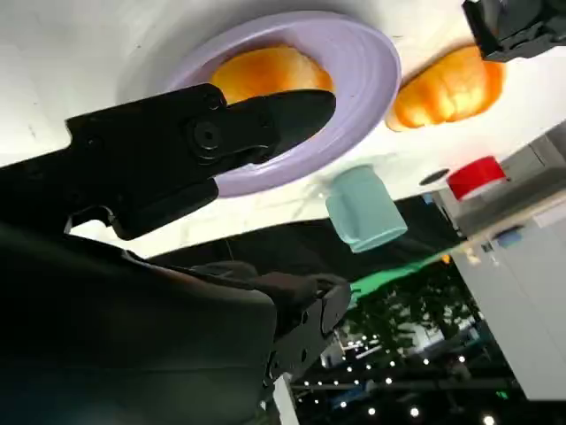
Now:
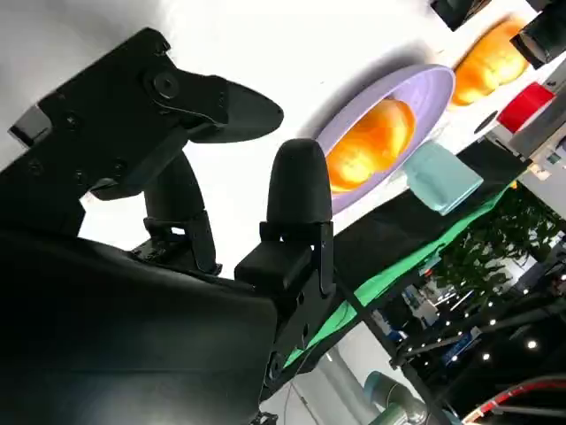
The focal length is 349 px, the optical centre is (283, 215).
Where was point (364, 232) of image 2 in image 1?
[283, 249]
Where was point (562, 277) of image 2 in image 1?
[460, 358]
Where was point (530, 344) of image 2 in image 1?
[412, 412]
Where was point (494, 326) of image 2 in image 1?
[389, 385]
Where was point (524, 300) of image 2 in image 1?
[422, 369]
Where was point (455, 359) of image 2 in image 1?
[343, 405]
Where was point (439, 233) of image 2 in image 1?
[356, 276]
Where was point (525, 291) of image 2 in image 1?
[425, 361]
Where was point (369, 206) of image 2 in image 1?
[284, 217]
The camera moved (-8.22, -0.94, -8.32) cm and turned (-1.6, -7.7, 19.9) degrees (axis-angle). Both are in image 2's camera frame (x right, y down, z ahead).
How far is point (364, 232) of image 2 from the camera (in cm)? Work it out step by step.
Match in image 1: (283, 249)
Lens distortion: small
With the camera's turn undone = (283, 249) rotated by (1.6, 7.7, -19.9) degrees = (339, 230)
Disparity in x = 339 − 364 = -25 px
Pixels from centre = 339 − 283 = 56 px
Depth = (focal length × move right − pixels from centre × move ahead) ÷ disparity = (349 × (-8.22) − 56 × (-8.32)) ÷ (-25) = (-2868.78 − (-465.92)) ÷ (-25) = -2402.86 ÷ (-25) = 96.1 cm
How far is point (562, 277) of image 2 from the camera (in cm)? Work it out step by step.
Match in image 1: (460, 358)
Lens distortion: small
With the camera's turn undone = (460, 358) rotated by (1.6, 7.7, -19.9) degrees = (562, 277)
Disparity in x = 562 − 562 = 0 px, too small to triangulate
Depth ≈ 423.4 cm
